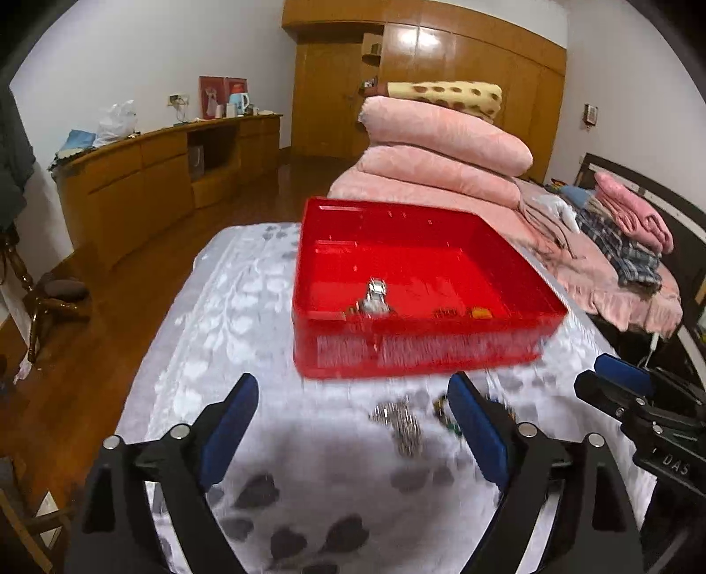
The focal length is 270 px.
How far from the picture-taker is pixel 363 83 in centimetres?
259.8

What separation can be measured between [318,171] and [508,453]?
2.966m

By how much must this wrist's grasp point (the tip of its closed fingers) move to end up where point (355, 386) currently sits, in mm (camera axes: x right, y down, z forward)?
(2, 31, 72)

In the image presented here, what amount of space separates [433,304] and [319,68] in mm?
4038

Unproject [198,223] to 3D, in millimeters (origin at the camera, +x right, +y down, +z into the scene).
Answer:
(-969, -488, 1458)

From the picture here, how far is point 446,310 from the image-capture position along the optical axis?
11.33 inches

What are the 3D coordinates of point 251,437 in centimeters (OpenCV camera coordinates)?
(-6.9, 9.2, 15.8)

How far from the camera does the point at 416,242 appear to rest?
1.263 feet

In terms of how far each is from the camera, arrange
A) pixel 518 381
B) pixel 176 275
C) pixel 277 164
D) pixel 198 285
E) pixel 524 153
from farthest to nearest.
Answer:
pixel 277 164, pixel 176 275, pixel 524 153, pixel 198 285, pixel 518 381

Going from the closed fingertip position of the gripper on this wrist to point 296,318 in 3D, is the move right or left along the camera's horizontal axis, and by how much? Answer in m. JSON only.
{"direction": "left", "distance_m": 0.035}

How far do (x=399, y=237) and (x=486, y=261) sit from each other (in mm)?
128

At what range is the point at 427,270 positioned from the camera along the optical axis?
0.349 metres

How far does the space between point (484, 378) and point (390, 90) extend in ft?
3.263

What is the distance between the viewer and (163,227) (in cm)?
129.2

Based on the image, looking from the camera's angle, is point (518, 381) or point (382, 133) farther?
point (382, 133)

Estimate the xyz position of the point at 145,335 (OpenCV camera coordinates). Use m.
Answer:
(-0.779, 0.129, 0.796)

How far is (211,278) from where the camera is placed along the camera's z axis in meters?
0.286

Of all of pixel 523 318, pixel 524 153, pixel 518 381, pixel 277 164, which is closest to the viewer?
pixel 523 318

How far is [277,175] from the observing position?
238.7 cm

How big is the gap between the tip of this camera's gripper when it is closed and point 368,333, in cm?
4.5

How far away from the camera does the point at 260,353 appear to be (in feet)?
0.709

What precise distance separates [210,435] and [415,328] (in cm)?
13.8

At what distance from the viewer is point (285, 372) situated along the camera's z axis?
0.670 feet

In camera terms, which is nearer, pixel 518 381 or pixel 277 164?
pixel 518 381

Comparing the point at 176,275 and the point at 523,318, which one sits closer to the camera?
the point at 523,318

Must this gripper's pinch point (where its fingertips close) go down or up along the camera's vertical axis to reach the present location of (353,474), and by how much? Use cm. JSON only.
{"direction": "down", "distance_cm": 7.5}

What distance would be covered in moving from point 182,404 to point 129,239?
1456 millimetres
